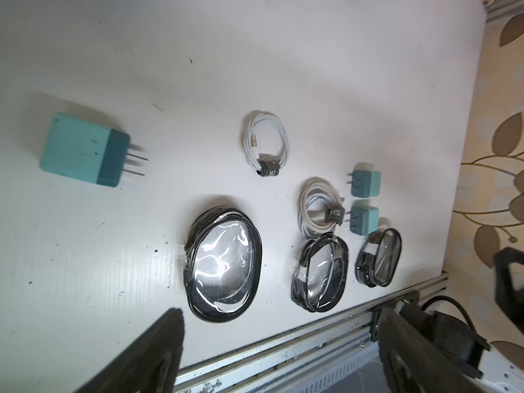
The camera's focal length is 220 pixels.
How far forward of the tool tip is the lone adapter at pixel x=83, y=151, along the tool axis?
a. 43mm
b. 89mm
b.
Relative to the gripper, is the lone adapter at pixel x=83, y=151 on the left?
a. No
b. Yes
b.
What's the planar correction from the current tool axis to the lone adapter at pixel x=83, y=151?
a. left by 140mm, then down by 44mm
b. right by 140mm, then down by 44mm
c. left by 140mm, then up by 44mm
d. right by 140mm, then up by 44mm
c.
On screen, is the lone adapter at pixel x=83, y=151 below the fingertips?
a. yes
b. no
b.
